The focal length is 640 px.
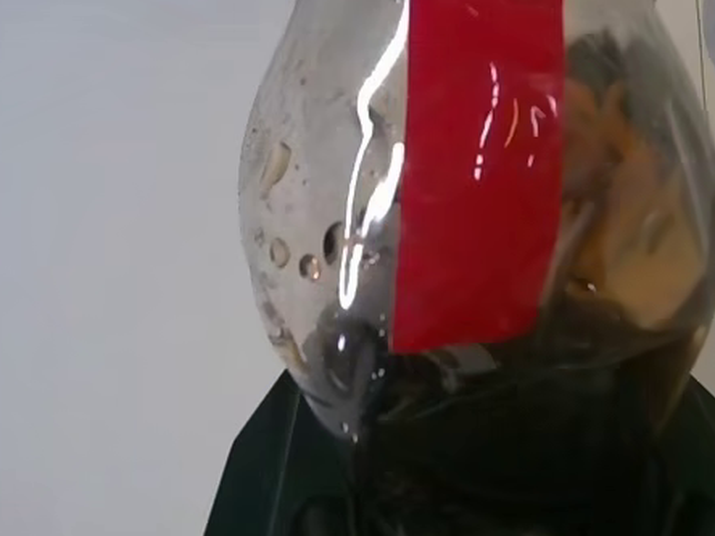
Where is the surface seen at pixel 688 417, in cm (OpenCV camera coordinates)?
(3.7, 1.7, 6.8)

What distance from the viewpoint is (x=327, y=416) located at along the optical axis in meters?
0.06

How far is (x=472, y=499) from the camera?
0.204 ft

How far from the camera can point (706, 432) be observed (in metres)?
0.07

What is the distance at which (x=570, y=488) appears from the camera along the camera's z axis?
63 mm

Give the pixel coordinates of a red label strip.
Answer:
[480, 97]

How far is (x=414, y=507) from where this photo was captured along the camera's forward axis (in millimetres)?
63

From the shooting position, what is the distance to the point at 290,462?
0.213 feet

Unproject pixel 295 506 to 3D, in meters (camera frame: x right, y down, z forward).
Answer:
(-0.006, 0.022, 0.061)

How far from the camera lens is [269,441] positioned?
68mm

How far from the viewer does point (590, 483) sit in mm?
63
